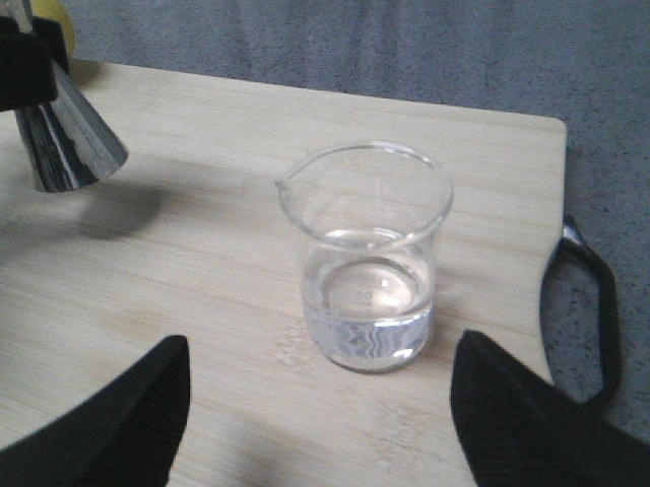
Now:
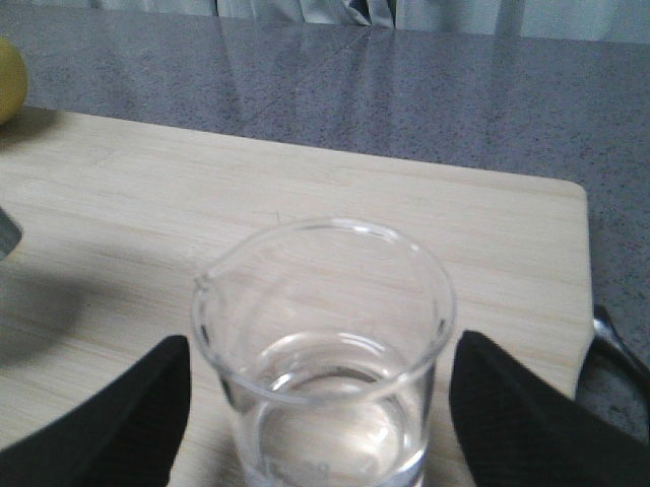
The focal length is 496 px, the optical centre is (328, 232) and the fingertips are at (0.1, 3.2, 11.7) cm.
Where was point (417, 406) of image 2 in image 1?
[426, 276]
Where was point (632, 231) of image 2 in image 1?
[604, 160]
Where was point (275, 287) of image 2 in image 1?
[327, 193]
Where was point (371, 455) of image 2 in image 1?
[392, 306]
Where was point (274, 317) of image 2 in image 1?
[327, 214]
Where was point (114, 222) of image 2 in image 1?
[171, 158]
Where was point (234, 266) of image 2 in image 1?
[299, 175]
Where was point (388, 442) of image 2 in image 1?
[404, 299]
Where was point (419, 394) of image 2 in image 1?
[427, 268]
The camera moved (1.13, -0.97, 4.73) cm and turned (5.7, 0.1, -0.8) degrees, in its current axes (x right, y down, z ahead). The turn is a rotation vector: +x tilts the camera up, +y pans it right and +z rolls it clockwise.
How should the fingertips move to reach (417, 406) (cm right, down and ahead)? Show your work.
In image 1: (426, 276)
Lens distortion: small
With the camera's turn undone = (426, 276) rotated by (-5.7, -0.1, 0.8) degrees = (425, 328)
Parallax in y = 328 - 406 = -78 px
Pixels from centre = 328 - 232 = 96 px
Depth = (focal length · move down - pixels from centre · move ahead) / parallax = (496 · (-0.97) - 96 · 4.73) / (-78) = (-481.12 - 454.08) / (-78) = -935.2 / (-78) = 12.0 cm
Right of the camera = (x - centre x) · depth / focal length = (417 - 328) · 12.0 / 496 = 2.2 cm
Down from the camera = (y - centre y) · depth / focal length = (406 - 232) · 12.0 / 496 = 4.2 cm
Offset = (right, down, depth) - fingertips = (2.2, 4.2, 12.0) - (0.1, 3.2, 11.7) = (2.1, 1.0, 0.3) cm
Between the fingers? maybe
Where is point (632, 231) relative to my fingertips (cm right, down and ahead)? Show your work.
In image 1: (604, 160)
Lens distortion: small
With the camera's turn undone = (604, 160) rotated by (-5.7, -0.1, 0.8) degrees = (601, 214)
Parallax in x = 601 - 632 = -31 px
Pixels from centre = 601 - 328 = 273 px
Depth = (focal length · move right - pixels from centre · move ahead) / parallax = (496 · 1.13 - 273 · 4.73) / (-31) = (560.48 - 1291.29) / (-31) = -730.81 / (-31) = 23.6 cm
Right of the camera ≈ 14.3 cm
Down from the camera ≈ 0.0 cm
Offset = (right, down, depth) - fingertips = (14.3, 0.0, 23.6) - (0.1, 3.2, 11.7) = (14.2, -3.2, 11.9) cm
Between the fingers? no
